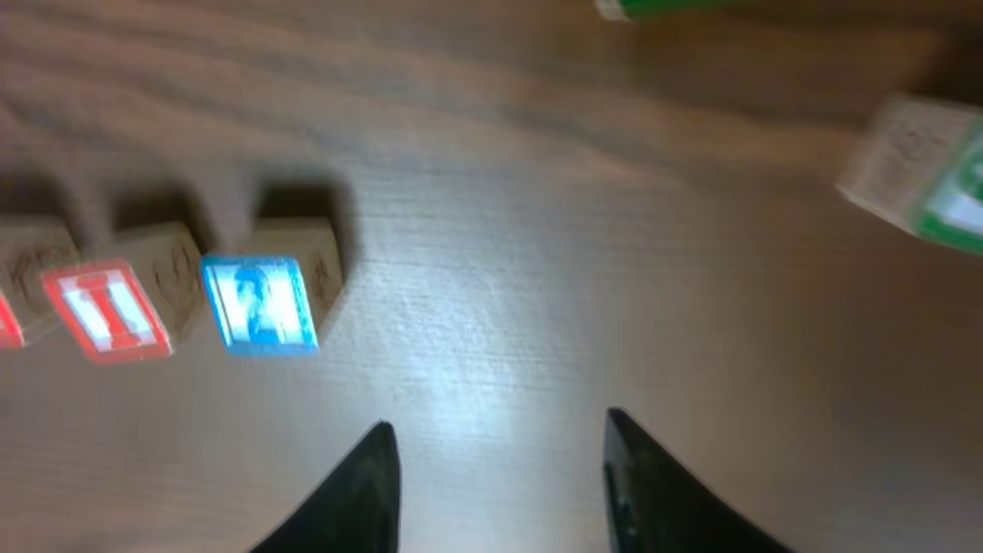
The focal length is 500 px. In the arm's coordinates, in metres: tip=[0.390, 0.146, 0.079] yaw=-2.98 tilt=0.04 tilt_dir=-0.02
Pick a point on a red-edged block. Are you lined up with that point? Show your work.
Red-edged block: at (100, 301)
Spot straight below the gripper: (497, 273)
Error right in the image ≈ -0.118 m
Error up in the image ≈ 0.002 m
Image right, in the arm's axes = (cos(yaw), sin(yaw)) = (cos(-2.98), sin(-2.98)) = (-0.987, -0.161)
Image up, in the arm's axes = (-sin(yaw), cos(yaw)) = (0.161, -0.987)
Move = error right * image right + error up * image up = -0.118 * (-0.987, -0.161) + 0.002 * (0.161, -0.987) = (0.117, 0.017) m
Target = tip + move = (0.390, 0.146) + (0.117, 0.017) = (0.507, 0.163) m
Distance to move = sqrt(0.117^2 + 0.017^2) = 0.118 m
Lined up (within 0.02 m)? 0.118 >= 0.02, so no
